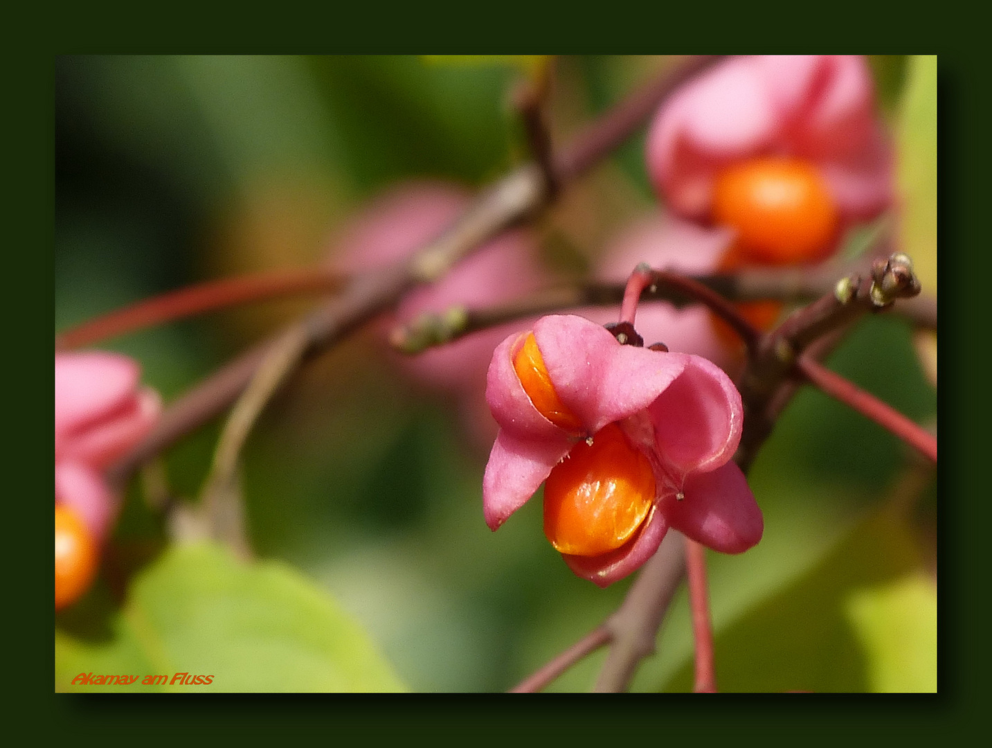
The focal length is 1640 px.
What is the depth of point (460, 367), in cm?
13.4
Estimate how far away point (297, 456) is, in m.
0.14
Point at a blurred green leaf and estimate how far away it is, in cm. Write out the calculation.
Pixel: (228, 631)
Opposite edges: (55, 631), (371, 643)
Apparent span = sqrt((371 - 55)**2 + (643 - 631)**2) = 316 px
True span ~ 2.1 cm
Distance = focal length * true span / apparent span = 1640 * 2.1 / 316 = 10.9 cm
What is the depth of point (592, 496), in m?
0.08
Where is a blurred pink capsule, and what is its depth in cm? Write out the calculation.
Pixel: (774, 126)
Opposite edges: (648, 134), (881, 126)
Apparent span = sqrt((881 - 648)**2 + (134 - 126)**2) = 233 px
True span ~ 1.5 cm
Distance = focal length * true span / apparent span = 1640 * 1.5 / 233 = 10.6 cm
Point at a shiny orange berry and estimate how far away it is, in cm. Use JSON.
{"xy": [598, 495], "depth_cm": 7.8}
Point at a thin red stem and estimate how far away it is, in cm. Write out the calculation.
Pixel: (199, 303)
Opposite edges: (55, 339), (337, 275)
Apparent span = sqrt((337 - 55)**2 + (339 - 275)**2) = 289 px
True span ~ 2.0 cm
Distance = focal length * true span / apparent span = 1640 * 2.0 / 289 = 11.3 cm
